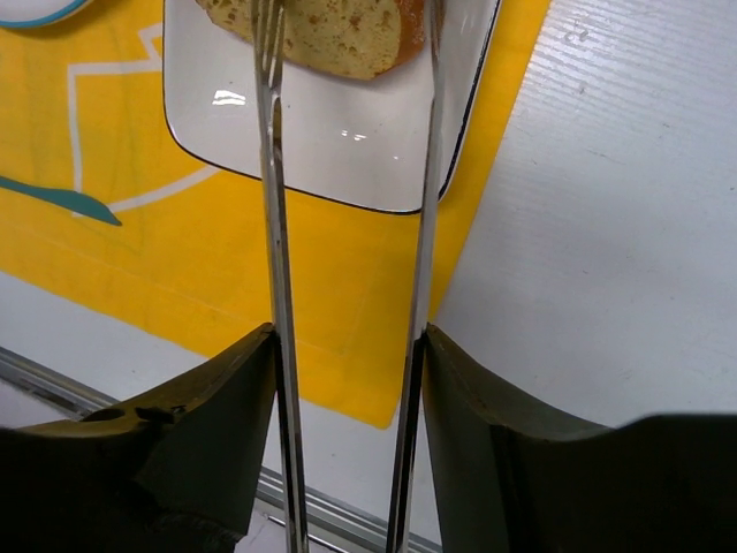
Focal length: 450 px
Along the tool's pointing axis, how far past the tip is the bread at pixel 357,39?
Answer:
11.5 centimetres
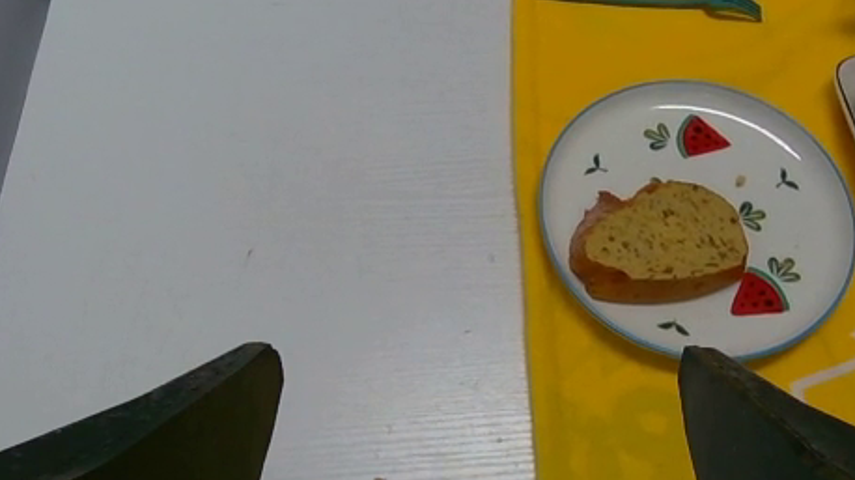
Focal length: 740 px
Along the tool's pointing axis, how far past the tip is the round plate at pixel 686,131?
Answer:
31.9 centimetres
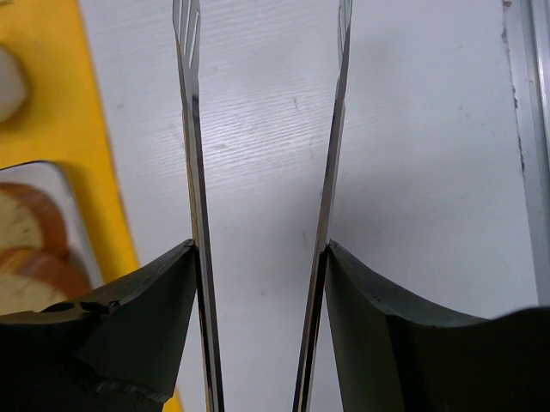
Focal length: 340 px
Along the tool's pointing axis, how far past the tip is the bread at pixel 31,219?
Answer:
8.9 centimetres
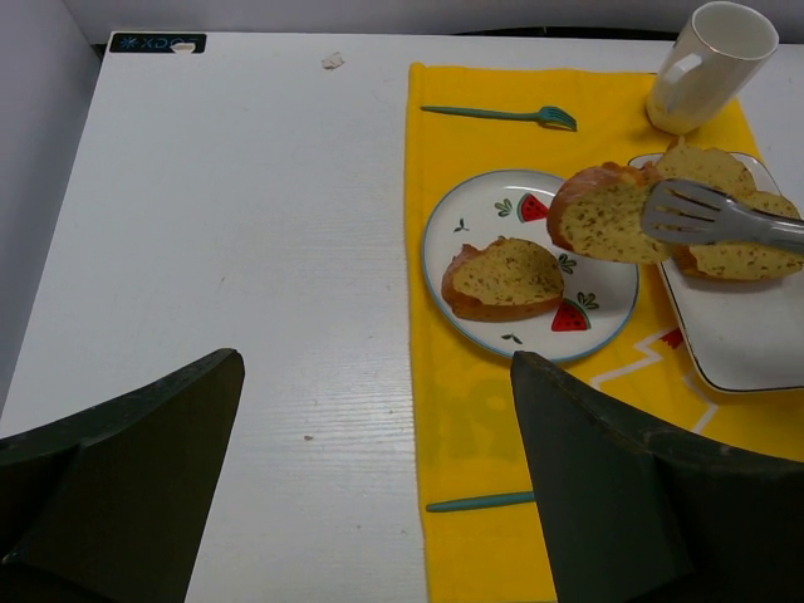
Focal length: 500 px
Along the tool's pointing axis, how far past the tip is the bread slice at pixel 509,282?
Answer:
21.1 centimetres
